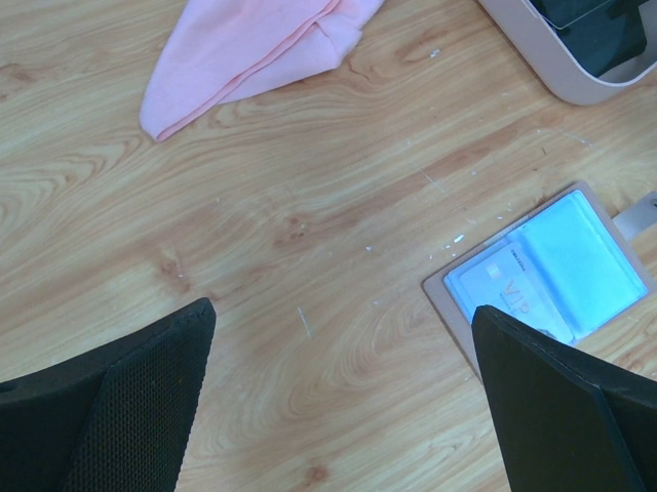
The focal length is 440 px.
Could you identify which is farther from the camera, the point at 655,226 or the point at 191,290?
the point at 655,226

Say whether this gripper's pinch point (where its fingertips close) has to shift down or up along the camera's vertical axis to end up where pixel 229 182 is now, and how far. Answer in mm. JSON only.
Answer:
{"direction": "up", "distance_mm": 66}

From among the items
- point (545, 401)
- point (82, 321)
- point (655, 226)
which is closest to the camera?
point (545, 401)

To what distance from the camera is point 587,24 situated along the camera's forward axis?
1.099 ft

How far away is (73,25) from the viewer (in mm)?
330

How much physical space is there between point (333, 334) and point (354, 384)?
1.52 inches

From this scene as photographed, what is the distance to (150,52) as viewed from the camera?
333 millimetres

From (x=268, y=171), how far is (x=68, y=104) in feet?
0.491

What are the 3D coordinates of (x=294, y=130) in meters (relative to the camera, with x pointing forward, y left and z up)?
(0.336, 0.026, 0.087)

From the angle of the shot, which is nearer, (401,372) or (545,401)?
(545,401)

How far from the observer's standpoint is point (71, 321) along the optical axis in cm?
30.3

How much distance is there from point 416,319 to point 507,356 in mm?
213

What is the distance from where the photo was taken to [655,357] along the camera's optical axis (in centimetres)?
33.8

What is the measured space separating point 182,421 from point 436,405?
0.239 m

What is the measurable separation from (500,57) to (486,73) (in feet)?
0.065

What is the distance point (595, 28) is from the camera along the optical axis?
13.28 inches

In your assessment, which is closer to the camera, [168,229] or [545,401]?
[545,401]

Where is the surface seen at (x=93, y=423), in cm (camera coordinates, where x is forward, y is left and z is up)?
(7.9, 4.2, -3.2)

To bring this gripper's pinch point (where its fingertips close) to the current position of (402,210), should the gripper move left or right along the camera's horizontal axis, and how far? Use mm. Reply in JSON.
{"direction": "right", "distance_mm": 51}

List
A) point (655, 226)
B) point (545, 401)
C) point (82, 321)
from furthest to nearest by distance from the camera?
point (655, 226), point (82, 321), point (545, 401)

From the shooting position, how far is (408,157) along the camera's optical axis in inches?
13.44

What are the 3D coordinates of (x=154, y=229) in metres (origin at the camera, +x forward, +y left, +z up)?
(0.316, 0.122, 0.012)

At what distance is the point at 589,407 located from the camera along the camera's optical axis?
0.246 feet

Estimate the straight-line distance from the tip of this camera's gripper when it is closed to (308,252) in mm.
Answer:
176

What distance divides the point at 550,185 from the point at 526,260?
72 millimetres

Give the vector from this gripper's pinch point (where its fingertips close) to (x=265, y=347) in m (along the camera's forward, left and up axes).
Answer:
(0.162, 0.049, -0.051)

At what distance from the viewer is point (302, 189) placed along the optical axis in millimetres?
330
